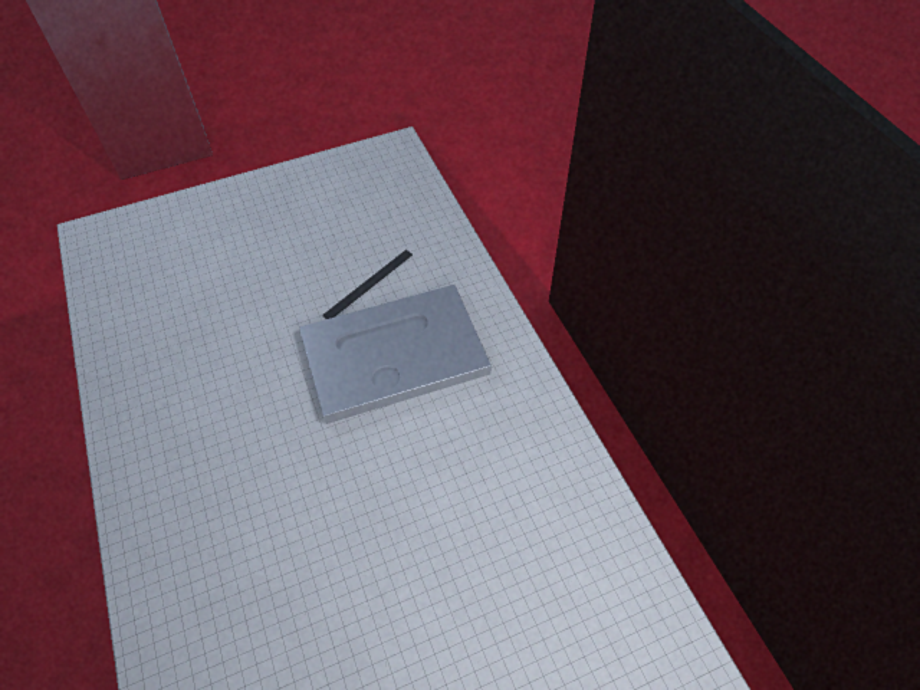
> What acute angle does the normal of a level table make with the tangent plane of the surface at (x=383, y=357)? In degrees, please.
90 degrees
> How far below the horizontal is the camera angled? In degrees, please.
55 degrees
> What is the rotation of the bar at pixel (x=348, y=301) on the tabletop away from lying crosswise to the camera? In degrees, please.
48 degrees
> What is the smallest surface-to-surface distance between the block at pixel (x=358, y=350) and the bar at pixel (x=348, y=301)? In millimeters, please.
11 millimetres
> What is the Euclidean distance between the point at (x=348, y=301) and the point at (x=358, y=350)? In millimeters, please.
95 millimetres
